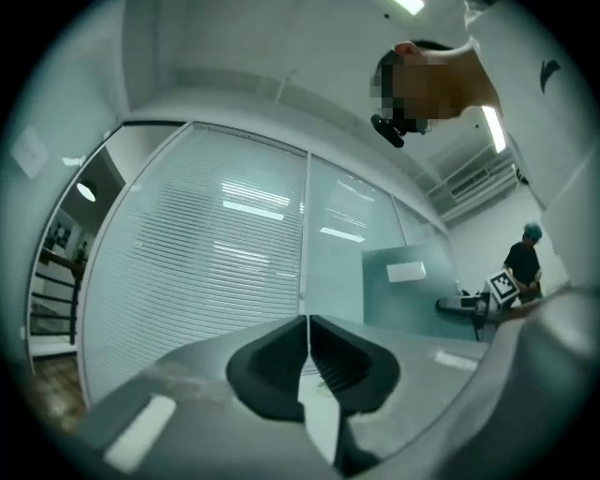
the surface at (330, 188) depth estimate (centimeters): 103.5
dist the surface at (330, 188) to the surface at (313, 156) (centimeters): 38.8
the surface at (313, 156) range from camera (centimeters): 113.7
